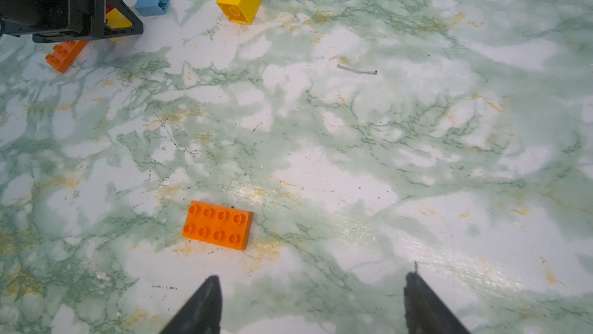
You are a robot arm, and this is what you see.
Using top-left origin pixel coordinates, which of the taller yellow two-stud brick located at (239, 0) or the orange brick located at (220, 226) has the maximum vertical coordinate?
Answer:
the orange brick
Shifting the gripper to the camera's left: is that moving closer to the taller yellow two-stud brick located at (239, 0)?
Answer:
yes
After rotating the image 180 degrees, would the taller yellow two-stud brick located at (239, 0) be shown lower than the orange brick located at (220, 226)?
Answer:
yes
